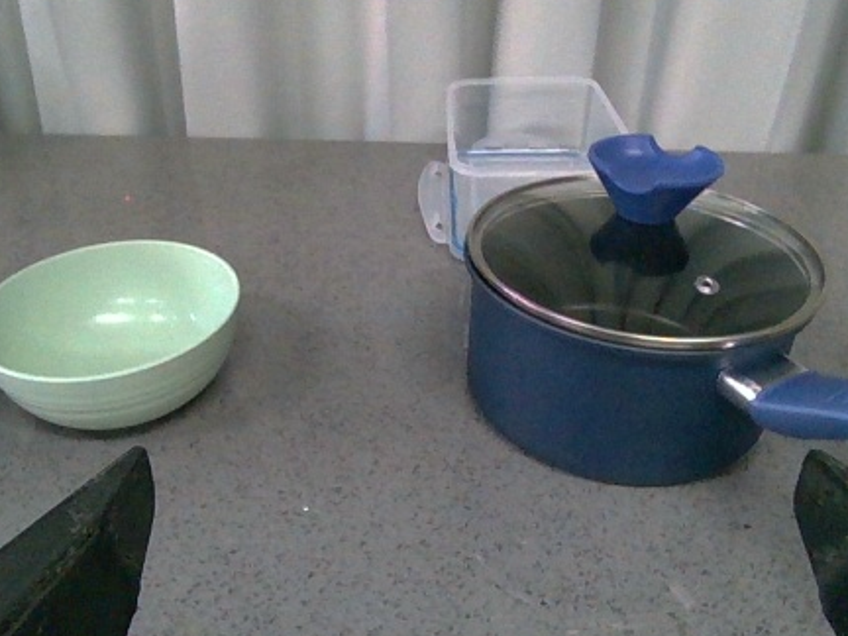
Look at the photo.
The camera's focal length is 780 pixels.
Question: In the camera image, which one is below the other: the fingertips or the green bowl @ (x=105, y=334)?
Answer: In the camera image, the fingertips are below the green bowl @ (x=105, y=334).

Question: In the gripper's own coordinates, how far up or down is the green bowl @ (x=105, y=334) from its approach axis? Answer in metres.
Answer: Move the gripper 0.181 metres down.

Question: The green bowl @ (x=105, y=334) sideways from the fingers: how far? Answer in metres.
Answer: Around 0.180 metres to the left.

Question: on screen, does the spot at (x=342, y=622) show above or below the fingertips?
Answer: The spot at (x=342, y=622) appears below the fingertips in the picture.

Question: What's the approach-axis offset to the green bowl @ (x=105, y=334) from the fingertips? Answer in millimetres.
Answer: 309 millimetres in the pointing direction.

